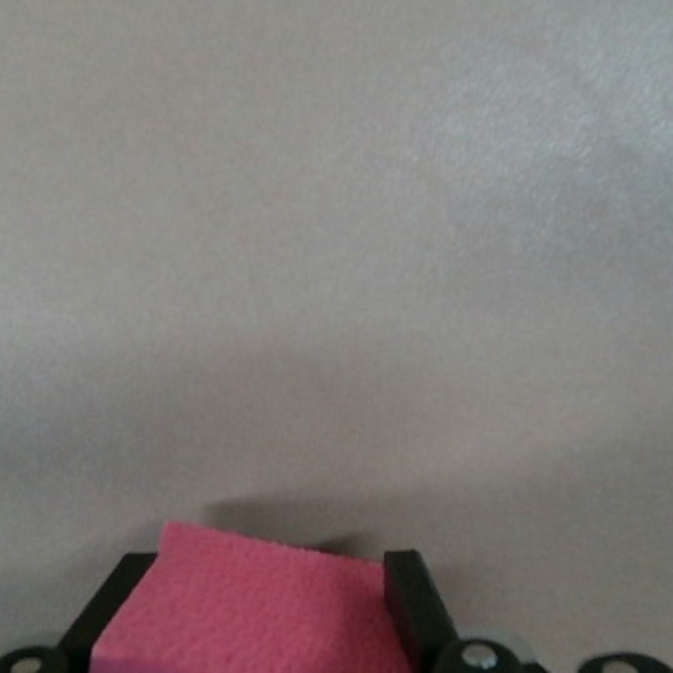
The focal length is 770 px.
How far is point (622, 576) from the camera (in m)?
0.180
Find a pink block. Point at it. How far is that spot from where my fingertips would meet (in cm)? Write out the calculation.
Where the fingertips would meet: pixel (272, 582), depth ~ 16.4 cm
Pink block: pixel (249, 658), depth ~ 12.3 cm
Forward = object depth - fingertip depth = 12.3 - 16.4 = -4.1 cm
Right of the fingertips ~ -0.1 cm
Down from the fingertips ~ -0.3 cm
Distance = sqrt(forward**2 + right**2 + down**2) = sqrt((-4.1)**2 + (-0.1)**2 + (-0.3)**2) = 4.1 cm
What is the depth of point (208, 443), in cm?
18.0
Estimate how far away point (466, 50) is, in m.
0.176
